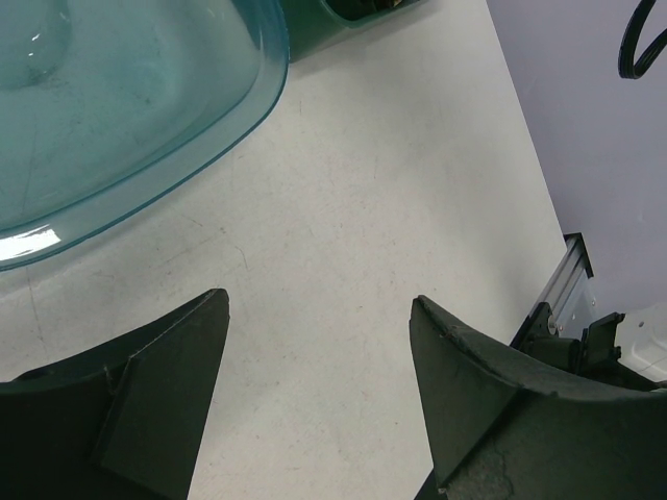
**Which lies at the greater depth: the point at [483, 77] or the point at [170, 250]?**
The point at [483, 77].

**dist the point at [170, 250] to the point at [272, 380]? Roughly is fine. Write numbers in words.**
Twelve centimetres.

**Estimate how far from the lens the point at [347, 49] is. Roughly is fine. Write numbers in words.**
Forty centimetres.

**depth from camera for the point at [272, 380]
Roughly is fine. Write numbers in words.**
Thirty-one centimetres.

